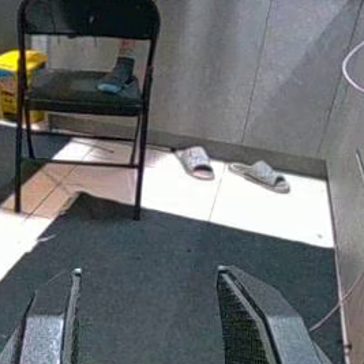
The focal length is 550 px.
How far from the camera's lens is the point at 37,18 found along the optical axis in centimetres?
144.2

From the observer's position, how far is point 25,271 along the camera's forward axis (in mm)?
1365

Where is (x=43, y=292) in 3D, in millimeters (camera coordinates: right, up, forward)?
(-22, -18, 85)

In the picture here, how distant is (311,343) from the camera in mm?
84

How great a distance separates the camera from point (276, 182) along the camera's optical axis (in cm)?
195.8

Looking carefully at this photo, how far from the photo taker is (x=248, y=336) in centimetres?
9.0

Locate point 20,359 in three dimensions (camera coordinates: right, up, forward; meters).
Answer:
(-0.022, -0.025, 0.073)

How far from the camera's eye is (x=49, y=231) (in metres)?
1.539

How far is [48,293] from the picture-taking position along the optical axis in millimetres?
84

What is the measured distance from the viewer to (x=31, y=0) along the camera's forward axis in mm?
1404

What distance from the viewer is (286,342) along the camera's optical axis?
0.274ft
